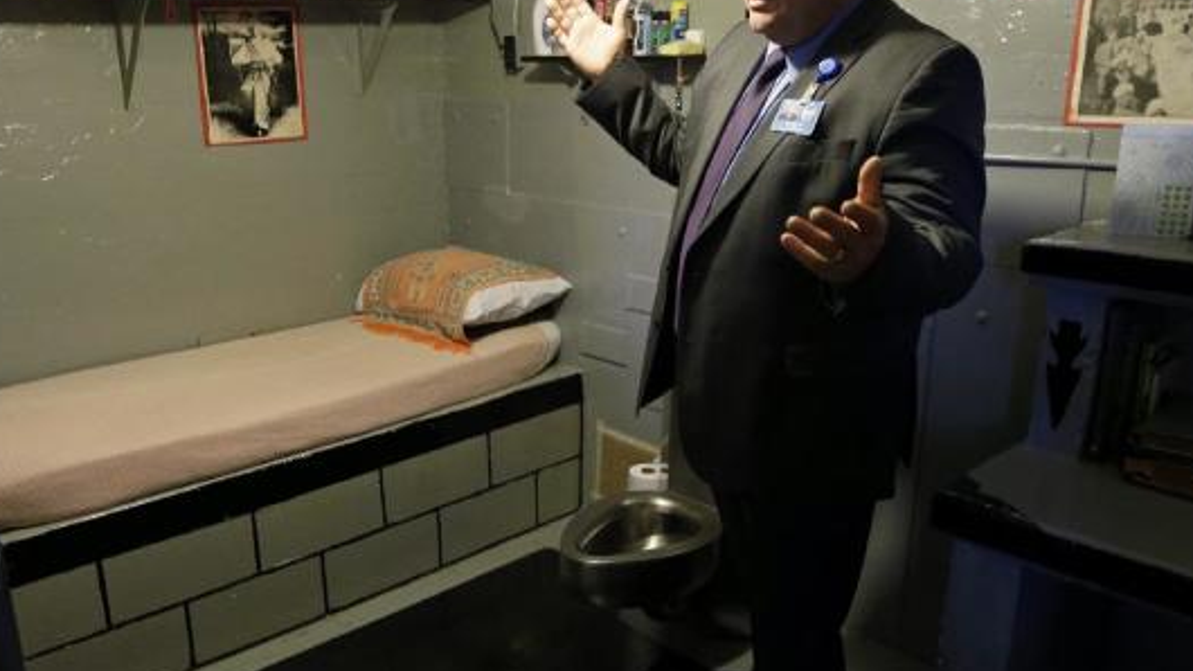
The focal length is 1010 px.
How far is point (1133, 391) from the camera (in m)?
1.912
